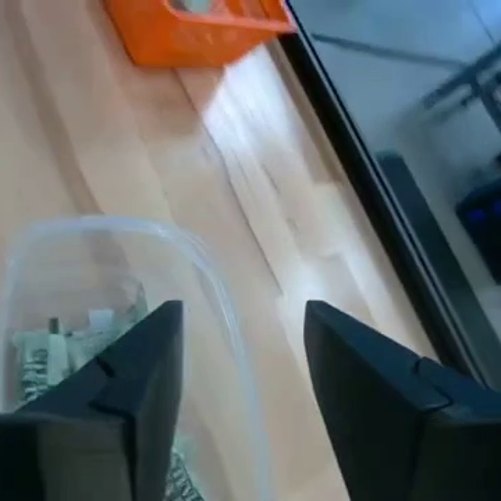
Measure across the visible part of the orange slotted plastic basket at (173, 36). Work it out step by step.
Physical size ≈ 10.3 cm
Edge pixels: (120, 33), (279, 33)
Apparent size = 279 - 120 = 159 px
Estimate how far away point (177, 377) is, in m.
0.092
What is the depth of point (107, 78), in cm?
27.5
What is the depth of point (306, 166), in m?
0.352
